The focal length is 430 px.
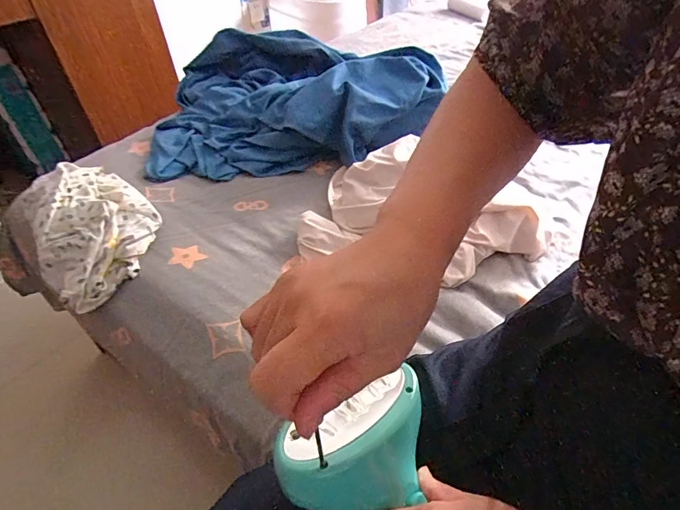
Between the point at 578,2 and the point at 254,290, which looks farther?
the point at 254,290

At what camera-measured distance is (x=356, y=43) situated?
3.904 feet

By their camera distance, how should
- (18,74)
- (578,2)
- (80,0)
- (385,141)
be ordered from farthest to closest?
1. (18,74)
2. (80,0)
3. (385,141)
4. (578,2)

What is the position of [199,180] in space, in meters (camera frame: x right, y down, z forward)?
(-0.243, -0.130, 0.760)

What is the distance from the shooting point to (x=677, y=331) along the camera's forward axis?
0.611 ft

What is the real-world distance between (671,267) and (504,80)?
0.519 ft

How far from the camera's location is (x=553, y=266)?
599mm

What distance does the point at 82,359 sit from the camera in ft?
4.718

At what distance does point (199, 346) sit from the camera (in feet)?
1.741

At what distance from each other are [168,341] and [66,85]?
1.159 metres

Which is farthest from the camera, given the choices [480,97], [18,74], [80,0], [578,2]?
[18,74]

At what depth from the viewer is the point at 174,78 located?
1.540 meters

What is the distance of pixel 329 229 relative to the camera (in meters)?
0.617

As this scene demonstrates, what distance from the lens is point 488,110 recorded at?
0.285 meters

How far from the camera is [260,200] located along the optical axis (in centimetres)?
71.3

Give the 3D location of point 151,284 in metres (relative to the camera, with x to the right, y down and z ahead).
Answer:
(-0.252, 0.039, 0.594)

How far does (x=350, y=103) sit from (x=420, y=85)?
132 mm

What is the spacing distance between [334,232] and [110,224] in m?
0.305

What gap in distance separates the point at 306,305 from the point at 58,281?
548 mm

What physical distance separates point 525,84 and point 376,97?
484mm

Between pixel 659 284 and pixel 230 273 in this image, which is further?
pixel 230 273

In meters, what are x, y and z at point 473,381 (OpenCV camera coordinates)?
(0.111, 0.106, 0.348)

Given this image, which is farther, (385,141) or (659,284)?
(385,141)
